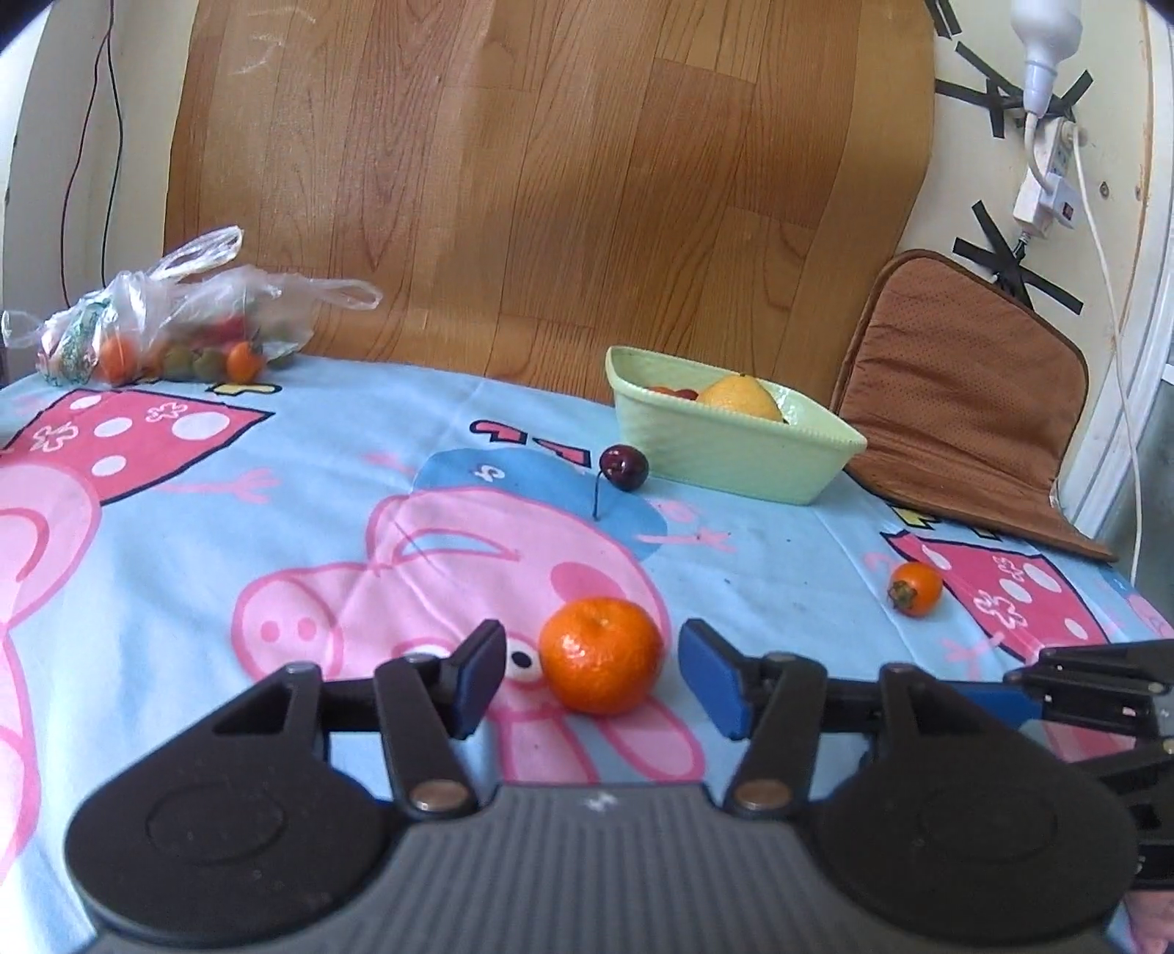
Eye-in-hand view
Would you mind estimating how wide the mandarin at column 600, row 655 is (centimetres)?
3.7 centimetres
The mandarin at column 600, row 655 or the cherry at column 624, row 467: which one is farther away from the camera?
the cherry
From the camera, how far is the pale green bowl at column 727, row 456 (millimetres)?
313 millimetres
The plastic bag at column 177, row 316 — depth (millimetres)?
295 millimetres
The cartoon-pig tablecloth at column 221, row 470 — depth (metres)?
0.225 metres
